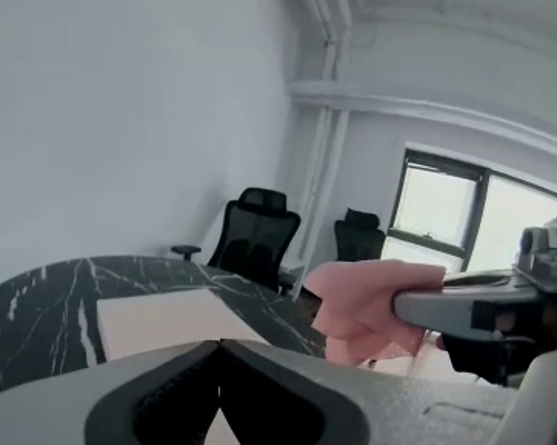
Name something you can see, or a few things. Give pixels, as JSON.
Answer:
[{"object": "window", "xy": [454, 211]}]

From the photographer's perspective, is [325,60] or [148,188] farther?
[325,60]

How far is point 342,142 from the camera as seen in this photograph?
2.349 m

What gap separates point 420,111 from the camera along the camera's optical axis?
188.8 centimetres

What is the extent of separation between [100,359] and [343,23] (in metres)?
2.879

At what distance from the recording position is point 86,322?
0.320 metres

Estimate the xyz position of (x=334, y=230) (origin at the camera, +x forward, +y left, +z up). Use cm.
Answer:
(225.5, -53.6, -7.2)

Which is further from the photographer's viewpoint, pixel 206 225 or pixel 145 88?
pixel 206 225

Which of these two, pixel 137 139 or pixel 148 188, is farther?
pixel 148 188

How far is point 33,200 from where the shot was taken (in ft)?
1.685

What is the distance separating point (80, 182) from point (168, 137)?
0.496 m

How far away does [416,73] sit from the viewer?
1.949 meters

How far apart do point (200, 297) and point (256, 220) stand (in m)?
1.137

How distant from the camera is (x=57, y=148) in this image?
22.00 inches

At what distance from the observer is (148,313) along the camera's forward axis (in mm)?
347

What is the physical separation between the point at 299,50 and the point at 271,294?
255.7 centimetres

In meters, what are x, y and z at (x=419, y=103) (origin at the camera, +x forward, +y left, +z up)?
(1.807, -1.236, 0.982)

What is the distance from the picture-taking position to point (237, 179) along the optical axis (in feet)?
5.631
